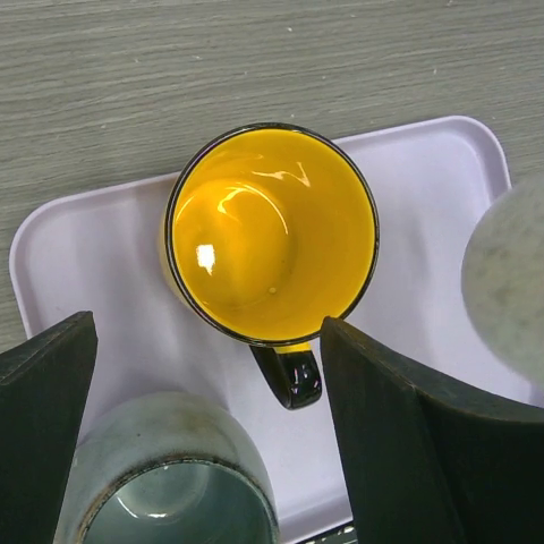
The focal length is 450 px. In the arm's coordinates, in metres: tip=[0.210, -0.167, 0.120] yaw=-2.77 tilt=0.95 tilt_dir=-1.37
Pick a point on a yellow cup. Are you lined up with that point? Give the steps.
Yellow cup: pixel (270, 232)
Spot straight below the gripper: (196, 321)
Gap right in the image ≈ 0.056 m
Gap up in the image ≈ 0.046 m
Image right, in the arm's axes = (cos(yaw), sin(yaw)) = (cos(-2.77), sin(-2.77)) = (-0.932, -0.363)
Image up, in the arm's axes = (-sin(yaw), cos(yaw)) = (0.363, -0.932)
Move = gap right × image right + gap up × image up = 0.056 × (-0.932, -0.363) + 0.046 × (0.363, -0.932) = (-0.035, -0.063) m
Goal = tip + move = (0.210, -0.167) + (-0.035, -0.063) = (0.175, -0.230) m
Length of the move = √((-0.035)² + (-0.063)²) = 0.072 m
Lined up (within 0.02 m)? 0.072 ≥ 0.02, so no
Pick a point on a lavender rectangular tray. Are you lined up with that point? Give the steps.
Lavender rectangular tray: pixel (83, 254)
Spot straight below the gripper: (196, 321)
Gap right in the image ≈ -0.046 m
Gap up in the image ≈ 0.032 m
Image right, in the arm's axes = (cos(yaw), sin(yaw)) = (cos(-2.77), sin(-2.77)) = (-0.932, -0.363)
Image up, in the arm's axes = (-sin(yaw), cos(yaw)) = (0.363, -0.932)
Move = gap right × image right + gap up × image up = -0.046 × (-0.932, -0.363) + 0.032 × (0.363, -0.932) = (0.054, -0.013) m
Goal = tip + move = (0.210, -0.167) + (0.054, -0.013) = (0.264, -0.180) m
Length of the move = √(0.054² + (-0.013)²) = 0.056 m
Lined up (within 0.02 m)? 0.056 ≥ 0.02, so no
